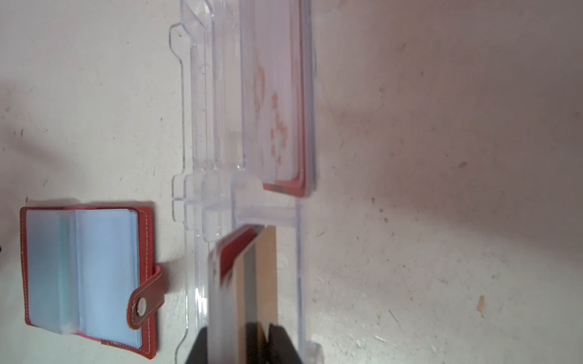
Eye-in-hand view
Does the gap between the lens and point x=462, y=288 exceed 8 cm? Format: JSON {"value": true}
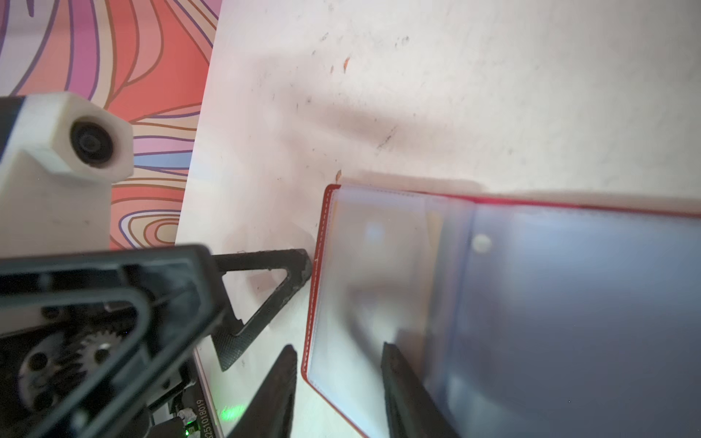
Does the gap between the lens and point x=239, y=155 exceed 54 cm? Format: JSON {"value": false}
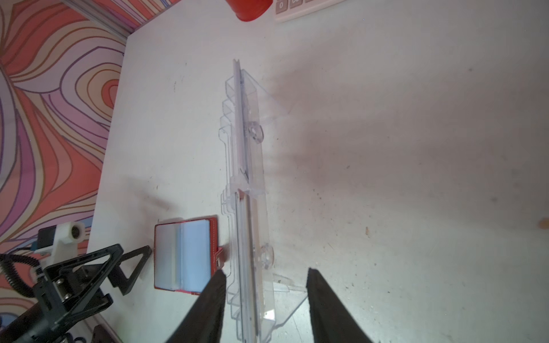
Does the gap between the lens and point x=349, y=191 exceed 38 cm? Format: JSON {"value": false}
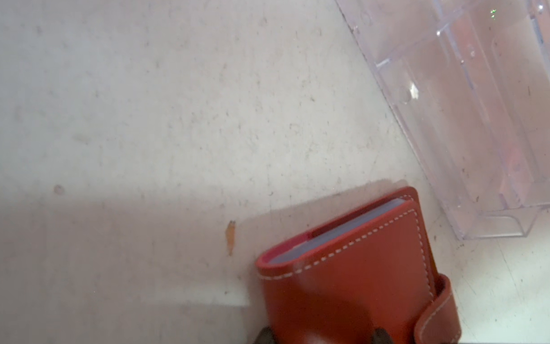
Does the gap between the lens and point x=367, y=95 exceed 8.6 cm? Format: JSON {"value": true}
